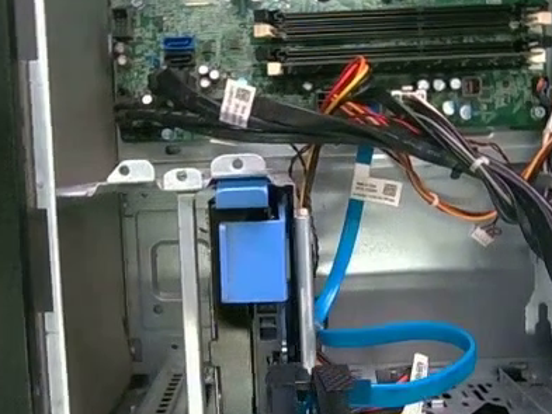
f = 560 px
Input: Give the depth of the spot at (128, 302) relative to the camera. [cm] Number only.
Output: 33.6
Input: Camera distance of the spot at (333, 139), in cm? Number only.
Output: 25.1
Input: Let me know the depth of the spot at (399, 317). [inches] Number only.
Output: 13.5
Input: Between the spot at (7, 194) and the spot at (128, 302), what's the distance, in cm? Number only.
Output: 18.7
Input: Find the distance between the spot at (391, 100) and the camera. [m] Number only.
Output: 0.266
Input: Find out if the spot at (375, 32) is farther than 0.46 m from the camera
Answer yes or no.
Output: no
